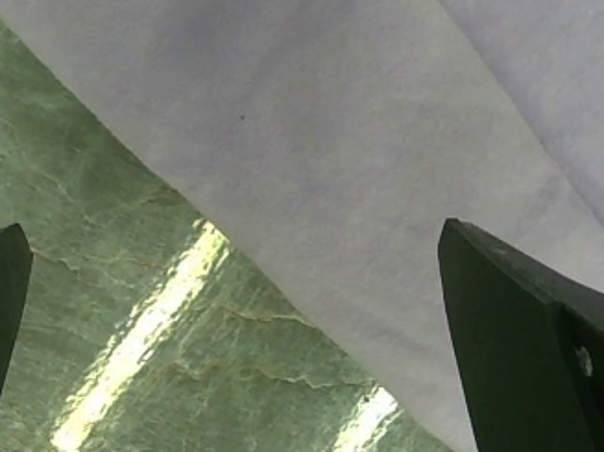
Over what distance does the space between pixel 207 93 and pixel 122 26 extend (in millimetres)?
31

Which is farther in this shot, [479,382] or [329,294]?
[329,294]

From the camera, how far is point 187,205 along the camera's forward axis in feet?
0.713

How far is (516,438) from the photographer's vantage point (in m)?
0.116

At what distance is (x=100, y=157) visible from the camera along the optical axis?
20.5 centimetres

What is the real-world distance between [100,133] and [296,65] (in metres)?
0.061

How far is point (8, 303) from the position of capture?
0.446 feet

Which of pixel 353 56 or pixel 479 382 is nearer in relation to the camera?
pixel 479 382

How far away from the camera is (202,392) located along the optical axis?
237 millimetres

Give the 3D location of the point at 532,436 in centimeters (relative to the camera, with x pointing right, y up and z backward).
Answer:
(3.3, -3.0, -11.0)

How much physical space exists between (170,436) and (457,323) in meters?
0.128

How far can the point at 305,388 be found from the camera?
0.812 feet

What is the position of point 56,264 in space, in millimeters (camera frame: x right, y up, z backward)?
(-73, -11, -211)

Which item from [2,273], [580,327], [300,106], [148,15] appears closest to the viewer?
[580,327]

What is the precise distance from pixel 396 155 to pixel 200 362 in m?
0.090

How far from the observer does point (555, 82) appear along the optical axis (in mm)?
242

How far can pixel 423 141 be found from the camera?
23.3 centimetres

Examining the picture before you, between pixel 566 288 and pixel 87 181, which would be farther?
pixel 87 181

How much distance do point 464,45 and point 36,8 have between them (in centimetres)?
12.9

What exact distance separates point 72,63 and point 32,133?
0.023m

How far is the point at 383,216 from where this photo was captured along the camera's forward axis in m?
0.237

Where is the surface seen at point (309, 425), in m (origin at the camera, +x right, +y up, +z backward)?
(0.002, -0.067, -0.252)

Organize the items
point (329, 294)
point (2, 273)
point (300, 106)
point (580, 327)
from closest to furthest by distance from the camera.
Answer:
point (580, 327), point (2, 273), point (300, 106), point (329, 294)
